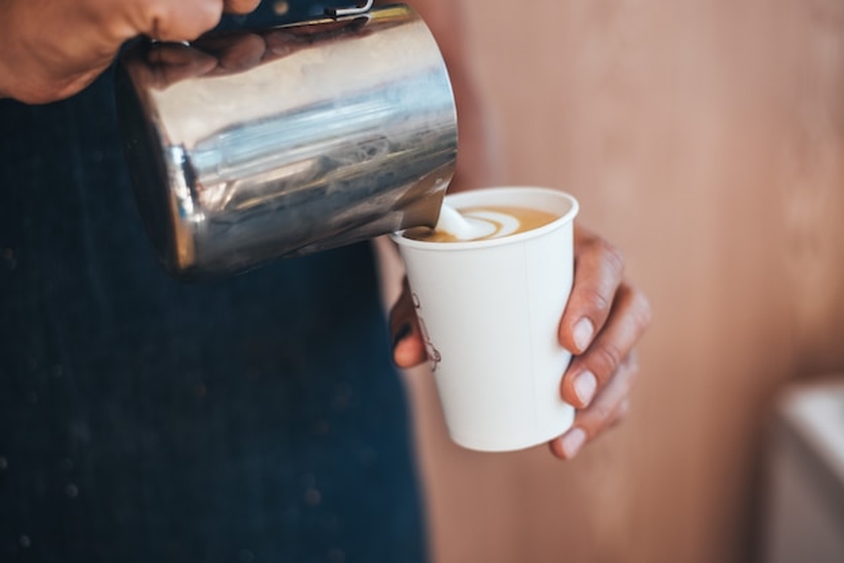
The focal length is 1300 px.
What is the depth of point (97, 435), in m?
0.667
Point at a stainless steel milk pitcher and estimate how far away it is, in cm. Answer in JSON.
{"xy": [286, 138], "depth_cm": 48.0}
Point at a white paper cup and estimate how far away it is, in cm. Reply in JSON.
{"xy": [498, 323], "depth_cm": 55.5}
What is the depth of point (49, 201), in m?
0.635
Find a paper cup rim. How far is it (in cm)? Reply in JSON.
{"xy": [499, 240], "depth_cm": 53.1}
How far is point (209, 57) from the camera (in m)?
0.477
